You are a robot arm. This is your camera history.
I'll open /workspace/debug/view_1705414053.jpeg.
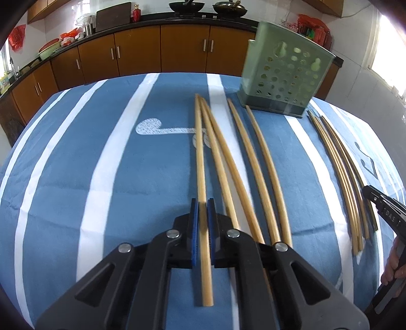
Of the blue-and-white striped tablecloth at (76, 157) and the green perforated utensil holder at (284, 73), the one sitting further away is the green perforated utensil holder.
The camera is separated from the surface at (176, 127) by 19.1 centimetres.
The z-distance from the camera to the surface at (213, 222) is 8.7 centimetres.
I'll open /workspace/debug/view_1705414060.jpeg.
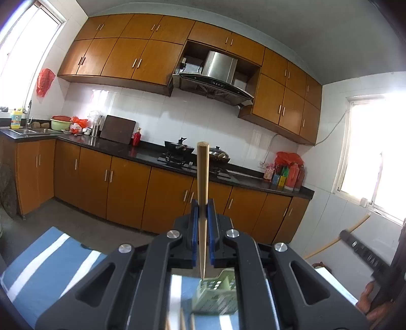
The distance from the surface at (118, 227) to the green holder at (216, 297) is 149.1 centimetres.
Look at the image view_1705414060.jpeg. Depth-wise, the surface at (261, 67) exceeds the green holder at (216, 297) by 124.8 centimetres.
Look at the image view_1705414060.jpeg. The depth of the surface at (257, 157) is 207.0 centimetres.
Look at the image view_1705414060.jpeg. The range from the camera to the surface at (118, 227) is 137.1 centimetres.
